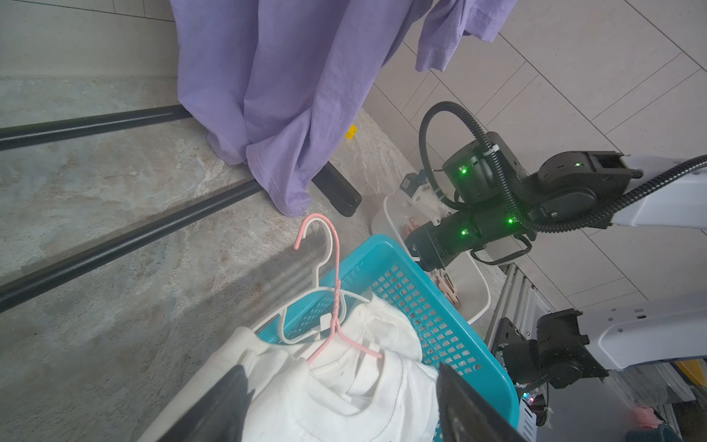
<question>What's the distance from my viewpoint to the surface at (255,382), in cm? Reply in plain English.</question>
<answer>The surface at (255,382) sits 16.6 cm from the camera.</answer>
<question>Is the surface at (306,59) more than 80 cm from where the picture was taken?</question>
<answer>No.</answer>
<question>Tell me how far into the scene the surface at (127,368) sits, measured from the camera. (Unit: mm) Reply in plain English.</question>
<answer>Measured from the camera, the surface at (127,368) is 227 mm away.</answer>
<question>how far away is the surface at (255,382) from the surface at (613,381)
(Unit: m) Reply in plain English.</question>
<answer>Taking depth into account, the surface at (613,381) and the surface at (255,382) are 0.903 m apart.</answer>
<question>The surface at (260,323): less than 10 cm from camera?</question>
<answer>No.</answer>
